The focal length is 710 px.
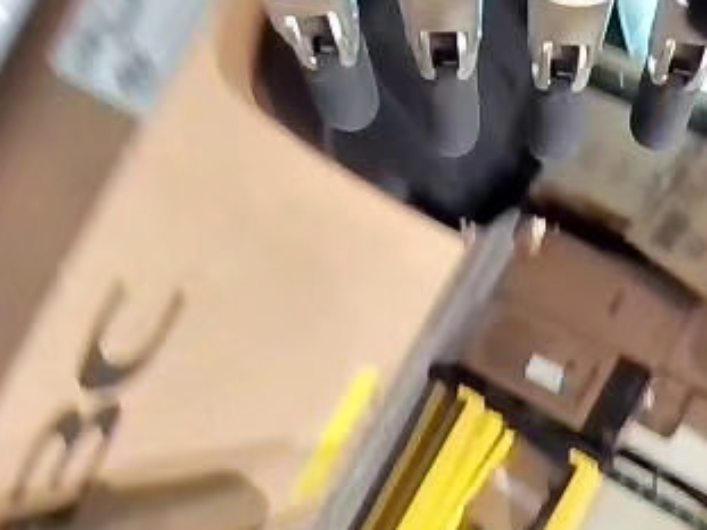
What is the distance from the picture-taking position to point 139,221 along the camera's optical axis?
314mm

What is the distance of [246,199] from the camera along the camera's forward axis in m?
0.346

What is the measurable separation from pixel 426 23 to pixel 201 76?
0.183m

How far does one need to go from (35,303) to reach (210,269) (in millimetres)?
73

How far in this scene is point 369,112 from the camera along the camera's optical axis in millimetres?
159

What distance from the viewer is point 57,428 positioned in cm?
33.2

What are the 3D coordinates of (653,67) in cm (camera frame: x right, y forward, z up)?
(6.3, 14.4, 4.2)

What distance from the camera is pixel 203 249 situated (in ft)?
1.121

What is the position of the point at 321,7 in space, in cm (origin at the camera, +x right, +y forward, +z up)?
(-0.5, 12.4, 4.2)

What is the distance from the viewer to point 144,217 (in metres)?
0.314

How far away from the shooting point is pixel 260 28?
314 millimetres

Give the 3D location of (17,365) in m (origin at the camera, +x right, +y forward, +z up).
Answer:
(-0.126, 0.304, -0.040)

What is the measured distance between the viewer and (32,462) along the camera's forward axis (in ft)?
1.081

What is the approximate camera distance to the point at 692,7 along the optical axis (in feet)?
0.219
